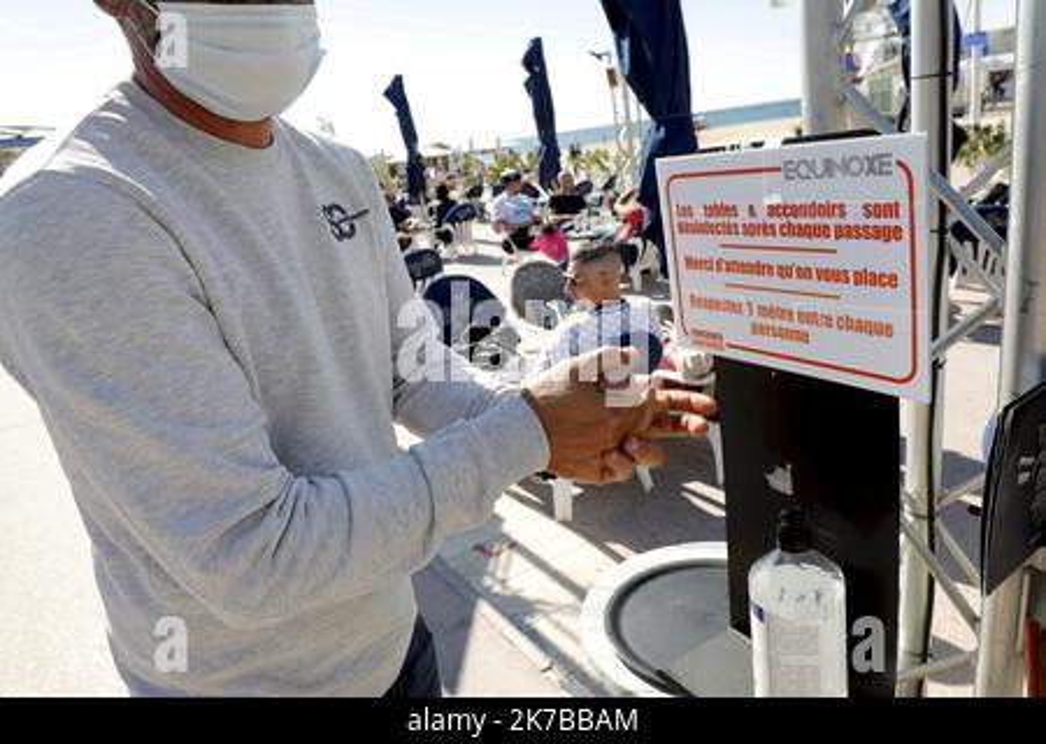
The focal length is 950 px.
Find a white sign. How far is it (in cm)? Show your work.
Position in the image: (807, 259)
Edges: (661, 194), (928, 315)
Apparent size = √((928 − 661)² + (315 − 194)²) = 293 px
Physical size ≈ 39.4 cm
Distance from the camera = focal length × physical size / apparent size = 950 × 39.4 / 293 = 127.7 cm
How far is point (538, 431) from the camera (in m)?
1.25
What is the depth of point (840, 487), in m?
1.40
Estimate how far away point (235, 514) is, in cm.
115.0
